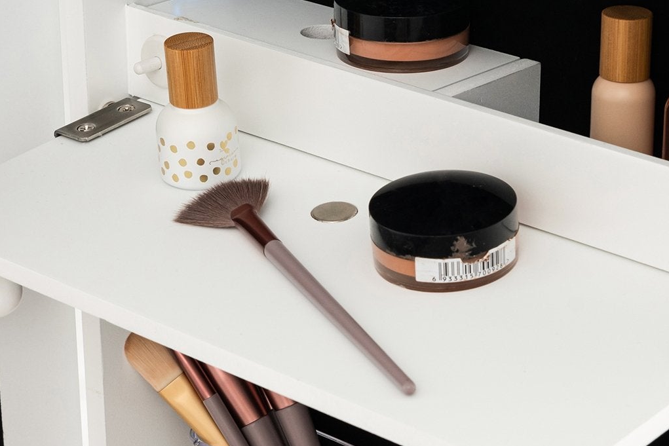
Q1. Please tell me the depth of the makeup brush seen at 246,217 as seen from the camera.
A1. It's 1080 millimetres away.

